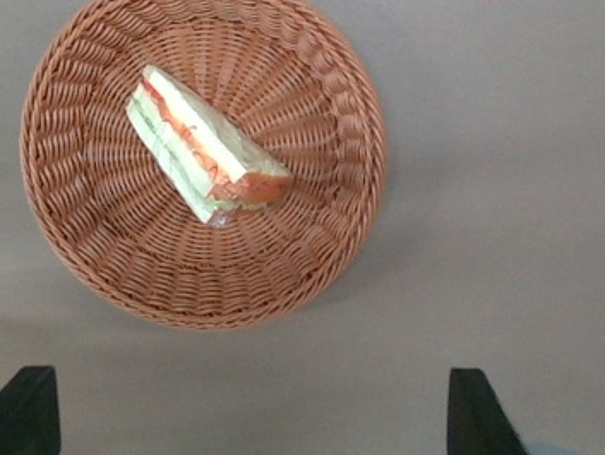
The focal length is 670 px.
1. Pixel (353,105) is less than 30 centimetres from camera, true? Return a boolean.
False
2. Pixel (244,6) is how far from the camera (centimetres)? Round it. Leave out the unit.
51
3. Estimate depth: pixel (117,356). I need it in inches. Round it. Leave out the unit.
25
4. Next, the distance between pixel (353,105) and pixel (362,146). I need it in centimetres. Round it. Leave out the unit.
3
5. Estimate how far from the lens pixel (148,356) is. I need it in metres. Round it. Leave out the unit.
0.64
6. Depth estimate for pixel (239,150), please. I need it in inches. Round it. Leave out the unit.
19
